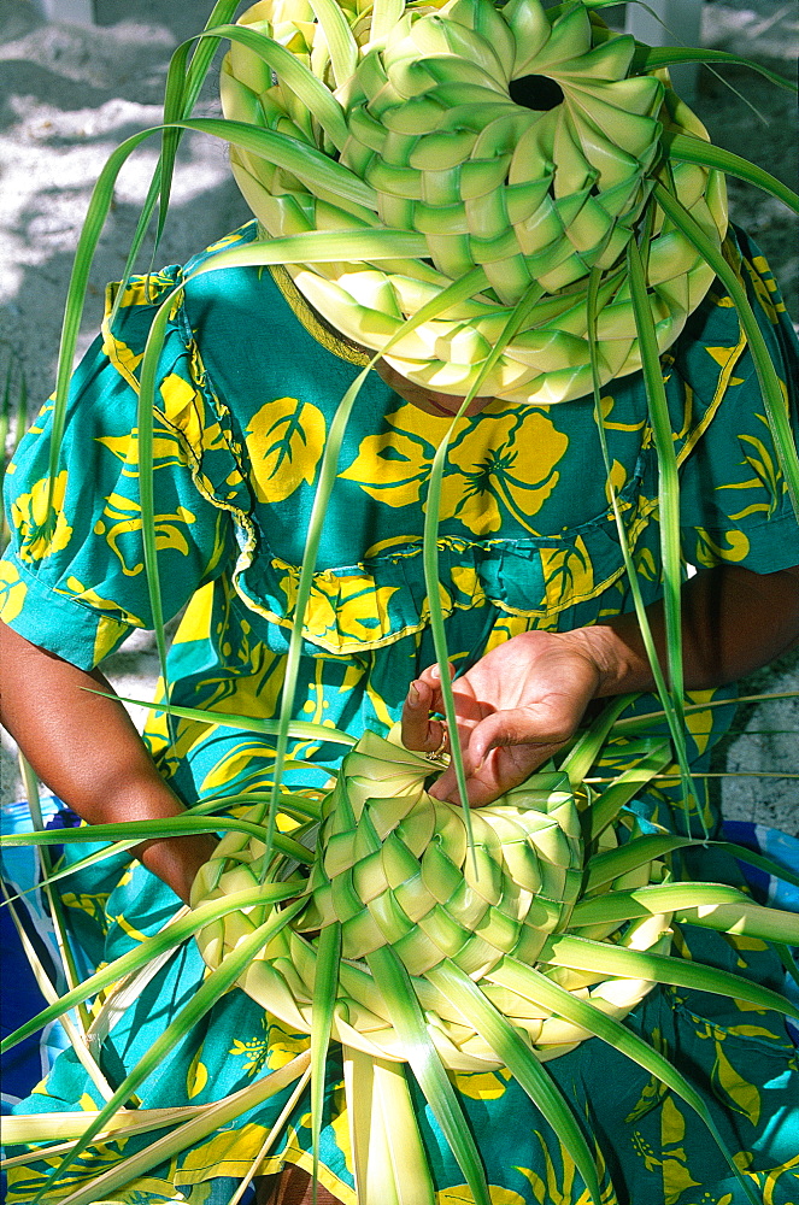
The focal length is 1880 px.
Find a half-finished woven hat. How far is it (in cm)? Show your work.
Location: (438, 906)
Edges: (195, 903), (669, 913)
Apparent size = sqrt((669 - 195)^2 + (913 - 903)^2) = 474 px
Actual size: about 34.0 cm
Depth = focal length * actual size / apparent size = 1880 * 34.0 / 474 = 134.9 cm
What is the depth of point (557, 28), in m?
1.170
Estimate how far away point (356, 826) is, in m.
1.346
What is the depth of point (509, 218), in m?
1.168
